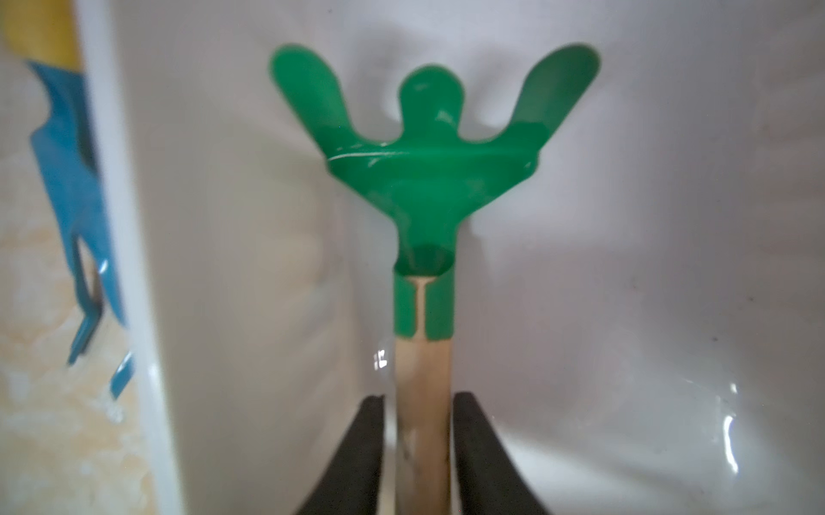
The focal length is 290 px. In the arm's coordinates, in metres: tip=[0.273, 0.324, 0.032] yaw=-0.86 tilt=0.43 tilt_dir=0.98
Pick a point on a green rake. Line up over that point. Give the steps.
Green rake: pixel (428, 170)
Going straight down, the gripper lands at: (416, 417)
Offset right in the image ~ 0.003 m
Offset up in the image ~ 0.074 m
Image right, in the arm's axes = (cos(yaw), sin(yaw)) = (cos(-0.86), sin(-0.86)) = (0.652, -0.758)
Image up, in the arm's axes = (-sin(yaw), cos(yaw)) = (0.758, 0.652)
Move = offset right * image right + offset up * image up = 0.003 * (0.652, -0.758) + 0.074 * (0.758, 0.652) = (0.058, 0.046) m
New position = tip + move = (0.273, 0.324) + (0.058, 0.046) = (0.331, 0.370) m
Distance to move = sqrt(0.058**2 + 0.046**2) = 0.074 m
Lined up to begin with (within 0.02 m)? 0.074 >= 0.02, so no
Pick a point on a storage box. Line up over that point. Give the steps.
Storage box: pixel (647, 223)
Going straight down, the gripper lands at: (416, 417)
Offset right in the image ~ 0.072 m
Offset up in the image ~ 0.061 m
Image right, in the arm's axes = (cos(yaw), sin(yaw)) = (cos(-0.86), sin(-0.86)) = (0.652, -0.758)
Image up, in the arm's axes = (-sin(yaw), cos(yaw)) = (0.758, 0.652)
Move = offset right * image right + offset up * image up = 0.072 * (0.652, -0.758) + 0.061 * (0.758, 0.652) = (0.093, -0.015) m
New position = tip + move = (0.273, 0.324) + (0.093, -0.015) = (0.366, 0.309) m
Distance to move = sqrt(0.093**2 + (-0.015)**2) = 0.094 m
Lined up to begin with (within 0.02 m)? 0.094 >= 0.02, so no
